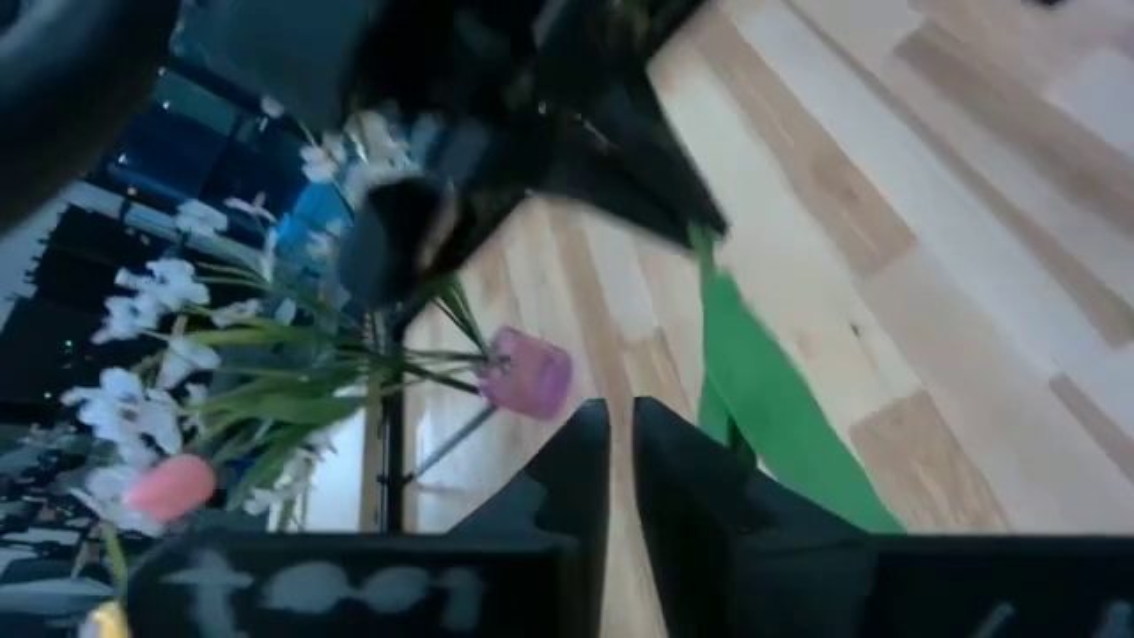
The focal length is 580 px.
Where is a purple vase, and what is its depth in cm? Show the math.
Location: (525, 383)
Opposite edges: (514, 412), (540, 338)
Size in pixels = √((540 - 514)² + (412 - 338)²) = 78 px
Actual size ≈ 6.9 cm
Distance from the camera = focal length × actual size / size in pixels = 580 × 6.9 / 78 = 51.3 cm
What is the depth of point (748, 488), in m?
0.069
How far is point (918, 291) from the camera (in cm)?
32.0
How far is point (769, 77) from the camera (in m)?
0.465
